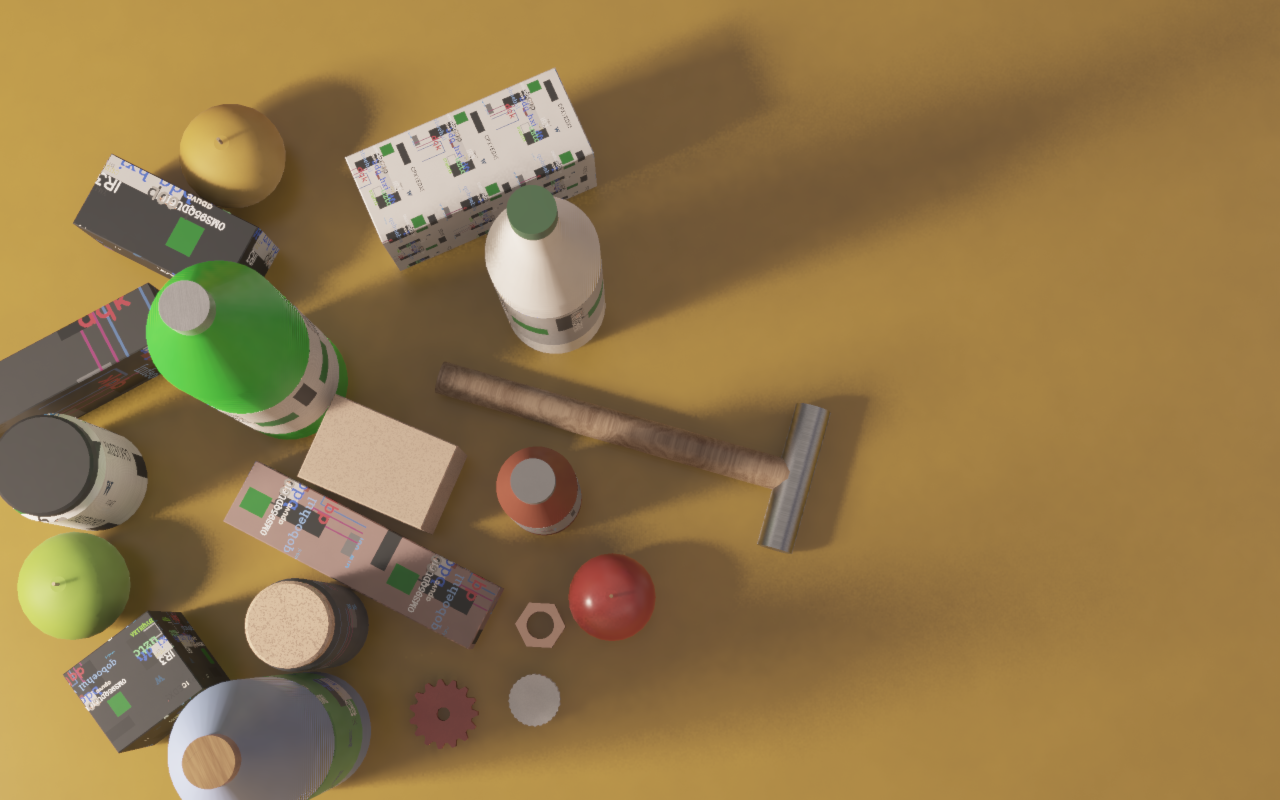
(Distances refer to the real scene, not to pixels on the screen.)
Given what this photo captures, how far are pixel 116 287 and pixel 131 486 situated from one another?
0.543ft

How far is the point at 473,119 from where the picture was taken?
4.100ft

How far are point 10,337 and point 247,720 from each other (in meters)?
0.458

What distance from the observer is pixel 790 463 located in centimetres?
128.7

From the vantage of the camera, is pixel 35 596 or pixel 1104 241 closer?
pixel 35 596

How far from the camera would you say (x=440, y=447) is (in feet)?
4.074

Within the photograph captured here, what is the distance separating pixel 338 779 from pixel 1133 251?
2.334 ft

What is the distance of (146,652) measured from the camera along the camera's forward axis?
3.947 ft

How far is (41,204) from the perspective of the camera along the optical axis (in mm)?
1338

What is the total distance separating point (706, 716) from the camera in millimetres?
1287

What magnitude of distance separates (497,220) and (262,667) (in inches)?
15.67

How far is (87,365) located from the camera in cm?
123.4

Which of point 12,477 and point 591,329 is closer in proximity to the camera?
point 12,477

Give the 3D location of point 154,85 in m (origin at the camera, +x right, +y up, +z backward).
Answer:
(-0.378, 0.245, -1.351)

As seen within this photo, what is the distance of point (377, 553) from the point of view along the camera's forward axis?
126.5cm

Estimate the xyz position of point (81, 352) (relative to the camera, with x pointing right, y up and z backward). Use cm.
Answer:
(-39.8, 3.4, -123.6)
